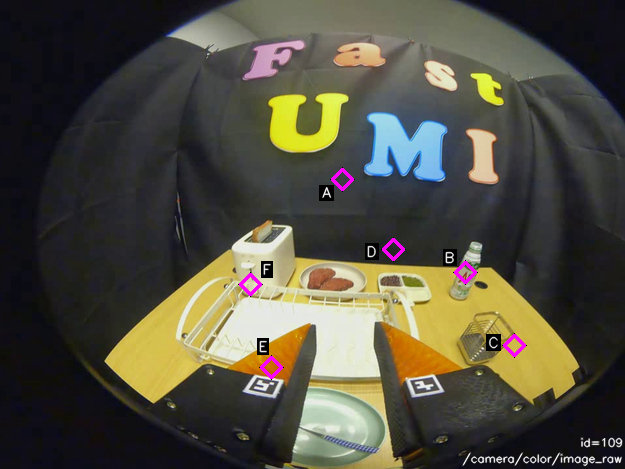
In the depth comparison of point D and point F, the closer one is point F.
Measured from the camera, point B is 19 inches away.
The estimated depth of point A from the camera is 32 inches.
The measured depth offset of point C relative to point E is 7 inches.
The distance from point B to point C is 12 inches.
